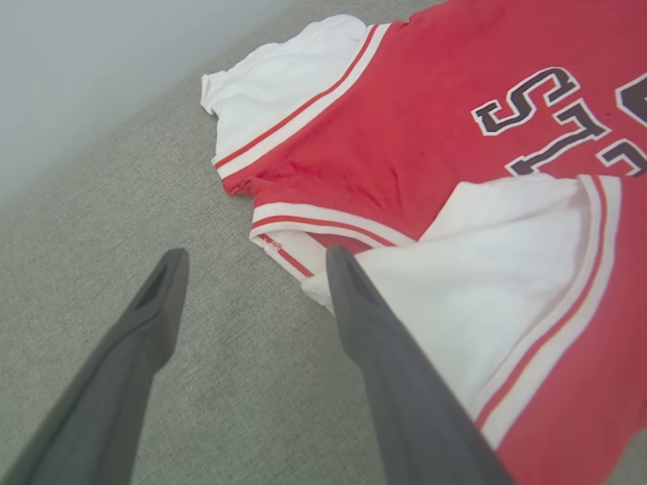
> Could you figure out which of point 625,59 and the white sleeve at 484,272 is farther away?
point 625,59
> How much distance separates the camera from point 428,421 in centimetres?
6.3
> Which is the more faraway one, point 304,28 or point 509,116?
point 304,28
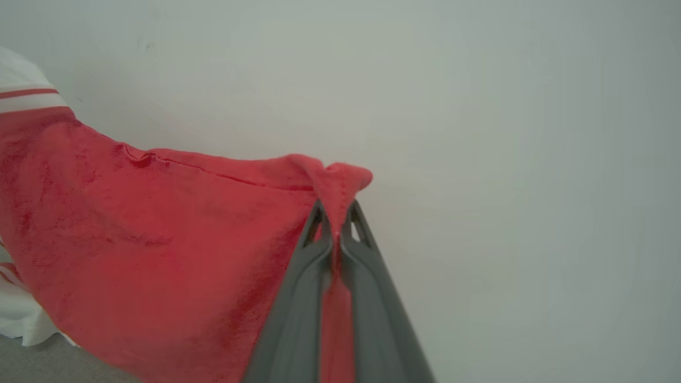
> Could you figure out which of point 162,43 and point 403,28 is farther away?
point 162,43
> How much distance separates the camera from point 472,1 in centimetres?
19.2
